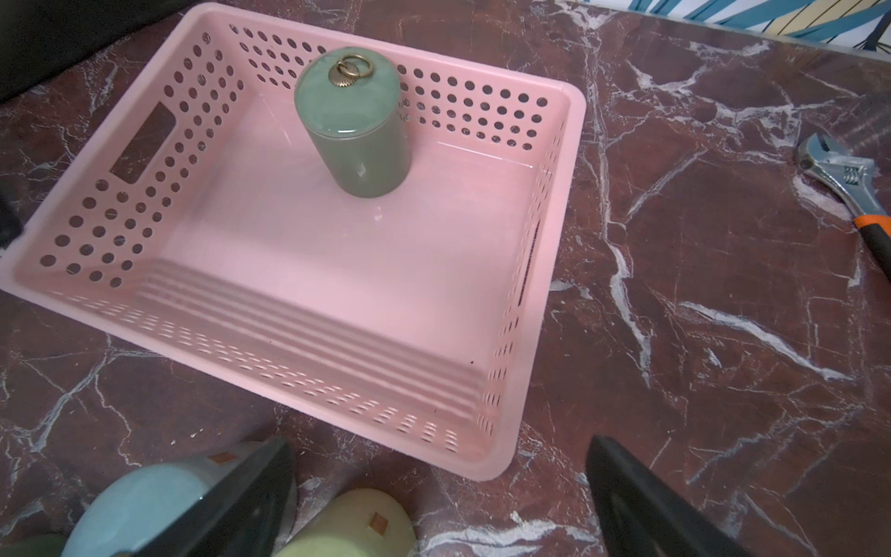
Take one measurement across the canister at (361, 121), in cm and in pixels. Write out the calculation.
Physical size ≈ 6.9 cm
Opposite edges: (307, 130), (401, 115)
Size in the image = √((401 - 307)² + (130 - 115)²) = 95 px
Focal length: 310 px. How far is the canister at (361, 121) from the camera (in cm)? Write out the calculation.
Depth = focal length · physical size / size in the image = 310 · 6.9 / 95 = 22.5 cm
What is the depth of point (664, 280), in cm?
27.2
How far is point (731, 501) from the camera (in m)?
0.22
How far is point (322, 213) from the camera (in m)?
0.30
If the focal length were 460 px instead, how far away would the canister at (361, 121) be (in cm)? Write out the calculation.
Depth = focal length · physical size / size in the image = 460 · 6.9 / 95 = 33.4 cm
